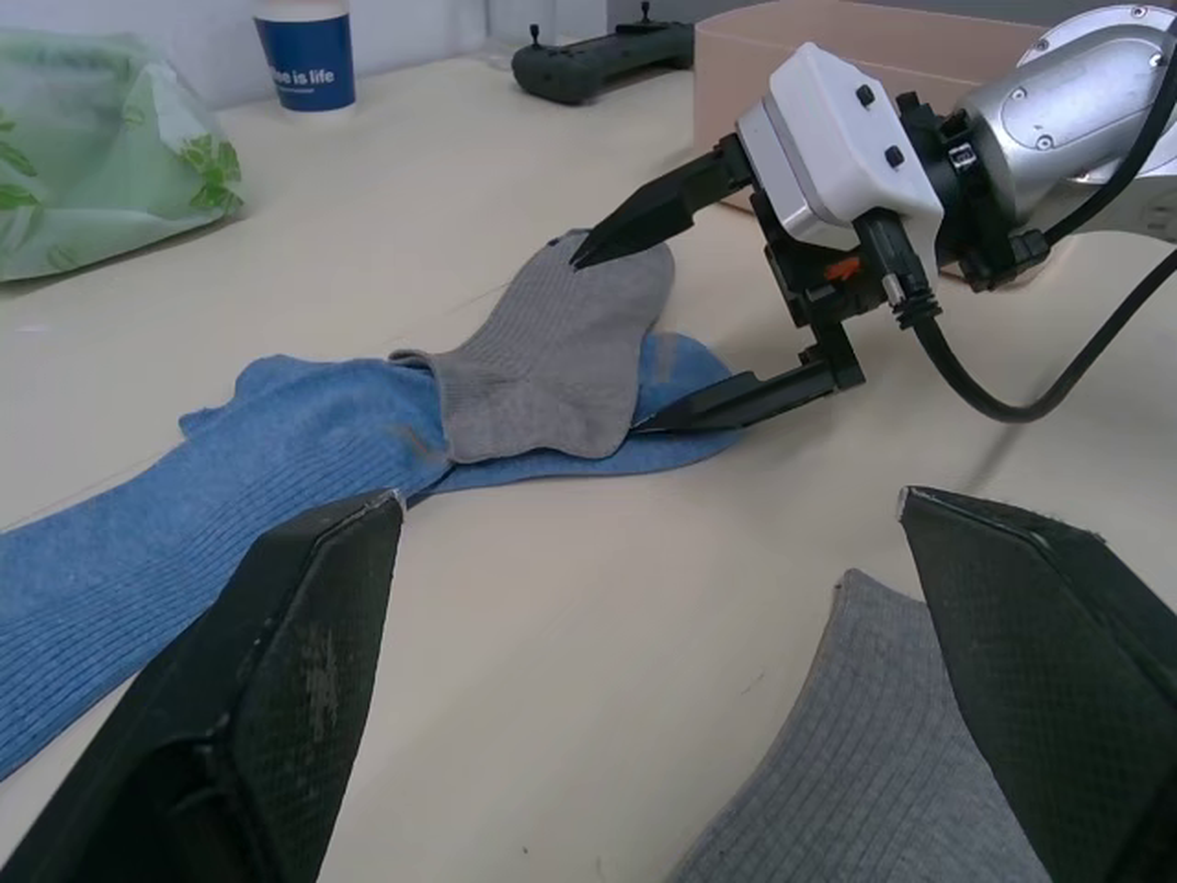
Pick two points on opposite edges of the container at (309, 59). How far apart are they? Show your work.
Real size ≈ 6.1 cm
Edge pixels: (269, 63), (351, 56)
Apparent size = √((351 - 269)² + (63 - 56)²) = 82 px
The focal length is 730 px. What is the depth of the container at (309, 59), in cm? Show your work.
Depth = focal length × real size / apparent size = 730 × 6.1 / 82 = 54.3 cm
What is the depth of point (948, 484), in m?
0.262
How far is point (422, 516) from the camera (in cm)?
24.9
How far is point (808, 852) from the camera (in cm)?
16.3
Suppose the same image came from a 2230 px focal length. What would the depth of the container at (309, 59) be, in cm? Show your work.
Depth = focal length × real size / apparent size = 2230 × 6.1 / 82 = 165.9 cm
